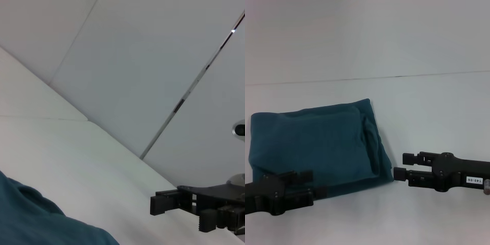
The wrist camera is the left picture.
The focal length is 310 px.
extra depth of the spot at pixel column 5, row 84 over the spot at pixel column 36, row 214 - 462mm
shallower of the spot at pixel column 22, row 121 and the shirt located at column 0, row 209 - the shirt located at column 0, row 209
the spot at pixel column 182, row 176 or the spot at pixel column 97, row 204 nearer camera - the spot at pixel column 97, row 204
